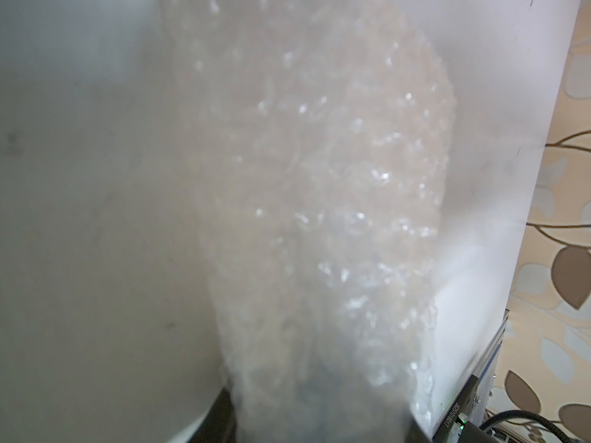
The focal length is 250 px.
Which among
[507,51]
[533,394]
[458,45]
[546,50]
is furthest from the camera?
[533,394]

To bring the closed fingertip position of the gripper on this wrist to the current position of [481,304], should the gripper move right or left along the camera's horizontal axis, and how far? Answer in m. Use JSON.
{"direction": "right", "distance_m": 0.246}

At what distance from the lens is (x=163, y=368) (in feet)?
0.255

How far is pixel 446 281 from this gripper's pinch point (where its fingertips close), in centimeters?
16.8

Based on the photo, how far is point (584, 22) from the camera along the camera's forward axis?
35.4cm

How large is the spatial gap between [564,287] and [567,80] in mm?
339

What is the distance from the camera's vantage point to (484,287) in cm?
30.6

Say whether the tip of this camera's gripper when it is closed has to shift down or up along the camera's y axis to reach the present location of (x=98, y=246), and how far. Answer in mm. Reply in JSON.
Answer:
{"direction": "up", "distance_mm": 44}

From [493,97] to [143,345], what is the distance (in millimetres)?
270

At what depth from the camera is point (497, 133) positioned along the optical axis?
215mm

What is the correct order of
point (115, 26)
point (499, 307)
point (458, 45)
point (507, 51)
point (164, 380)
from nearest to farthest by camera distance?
point (115, 26)
point (164, 380)
point (458, 45)
point (507, 51)
point (499, 307)

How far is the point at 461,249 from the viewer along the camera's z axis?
8.45 inches

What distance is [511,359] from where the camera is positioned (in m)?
0.517

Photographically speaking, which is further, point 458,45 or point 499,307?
point 499,307

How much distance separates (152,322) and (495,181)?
0.307 metres

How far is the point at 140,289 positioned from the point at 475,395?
0.512 m

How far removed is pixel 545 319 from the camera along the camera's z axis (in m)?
0.458

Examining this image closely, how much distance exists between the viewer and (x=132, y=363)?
0.072 m

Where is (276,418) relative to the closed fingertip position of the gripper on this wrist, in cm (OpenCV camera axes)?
(-1.1, 0.3, -2.4)

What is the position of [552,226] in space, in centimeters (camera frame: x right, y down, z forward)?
(47.4, 0.9, 42.6)

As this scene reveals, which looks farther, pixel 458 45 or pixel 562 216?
pixel 562 216

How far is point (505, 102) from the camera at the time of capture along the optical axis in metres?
0.212

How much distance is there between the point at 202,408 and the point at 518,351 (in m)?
0.689

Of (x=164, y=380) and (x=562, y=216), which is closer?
(x=164, y=380)

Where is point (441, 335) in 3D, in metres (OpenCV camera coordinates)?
(0.145, 0.105, 0.236)

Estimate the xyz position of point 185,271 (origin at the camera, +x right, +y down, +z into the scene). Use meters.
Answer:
(-0.032, 0.014, 0.075)

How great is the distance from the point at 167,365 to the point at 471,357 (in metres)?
0.430
